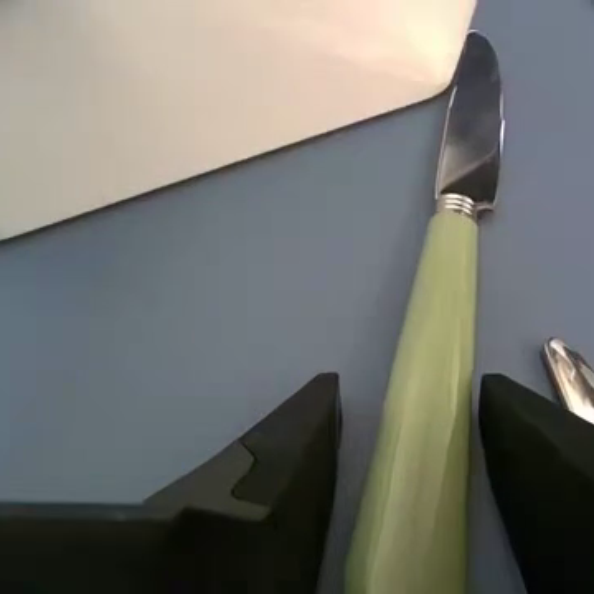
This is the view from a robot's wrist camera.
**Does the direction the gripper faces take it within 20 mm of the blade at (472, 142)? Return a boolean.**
False

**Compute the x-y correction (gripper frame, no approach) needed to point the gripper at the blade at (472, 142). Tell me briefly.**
Go 18 mm right and 47 mm up.

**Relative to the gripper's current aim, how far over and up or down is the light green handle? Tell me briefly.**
I'd say 3 mm left and 7 mm down.

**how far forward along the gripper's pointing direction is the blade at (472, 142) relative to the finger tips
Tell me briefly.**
43 mm in the pointing direction.

